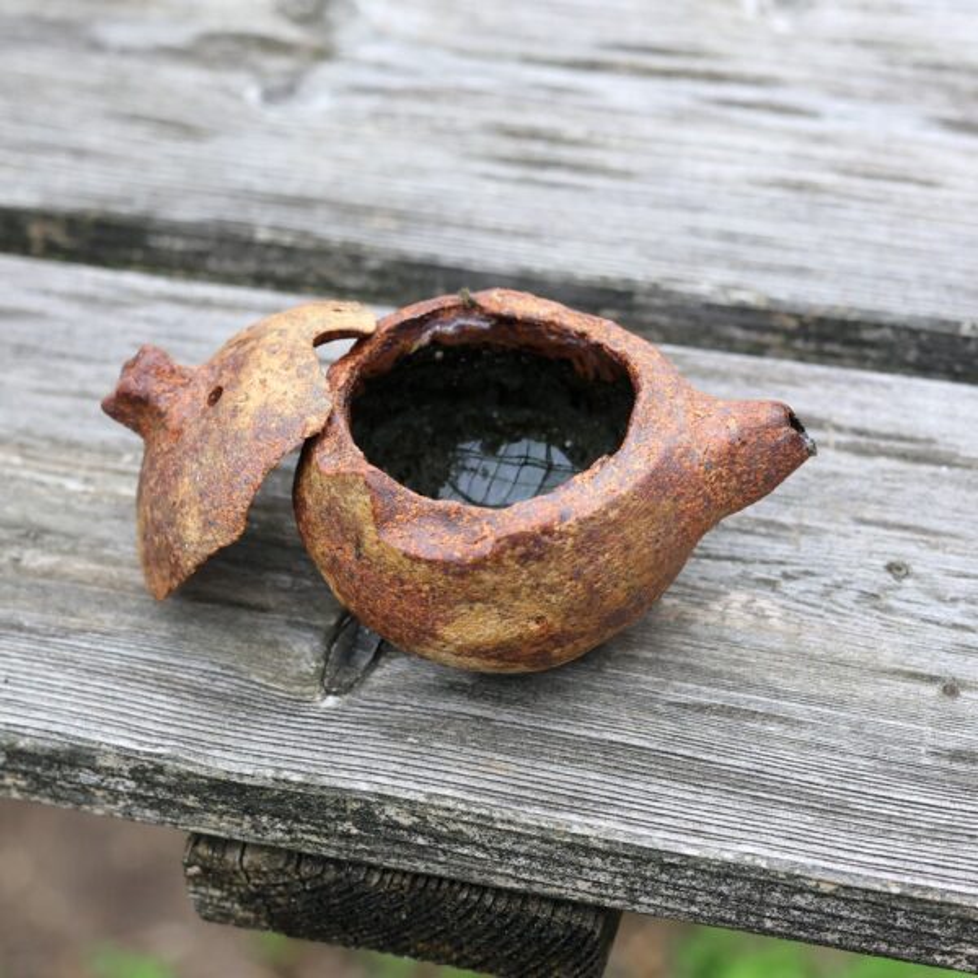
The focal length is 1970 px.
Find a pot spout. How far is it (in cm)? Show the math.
Position in the image: (752, 450)
Edge pixels: (714, 514), (788, 406)
Size in pixels = √((788 - 714)² + (514 - 406)²) = 131 px
Actual size ≈ 2.8 cm
Depth = focal length × actual size / size in pixels = 1970 × 2.8 / 131 = 42.1 cm
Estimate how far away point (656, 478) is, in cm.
40.2
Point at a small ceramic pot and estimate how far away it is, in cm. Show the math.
Position in the image: (550, 535)
Edge pixels: (305, 545), (804, 432)
Size in pixels = √((804 - 305)² + (545 - 432)²) = 512 px
Actual size ≈ 10.5 cm
Depth = focal length × actual size / size in pixels = 1970 × 10.5 / 512 = 40.4 cm
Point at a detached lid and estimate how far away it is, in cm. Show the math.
Position in the image: (224, 429)
Edge pixels: (139, 550), (318, 302)
Size in pixels = √((318 - 139)² + (550 - 302)²) = 306 px
Actual size ≈ 6.5 cm
Depth = focal length × actual size / size in pixels = 1970 × 6.5 / 306 = 41.8 cm
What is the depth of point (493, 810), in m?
0.41
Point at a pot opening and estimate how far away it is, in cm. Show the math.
Position in the image: (491, 419)
Edge pixels: (351, 429), (631, 409)
Size in pixels = √((631 - 351)² + (429 - 409)²) = 281 px
Actual size ≈ 6.5 cm
Depth = focal length × actual size / size in pixels = 1970 × 6.5 / 281 = 45.6 cm
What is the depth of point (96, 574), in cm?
46.0
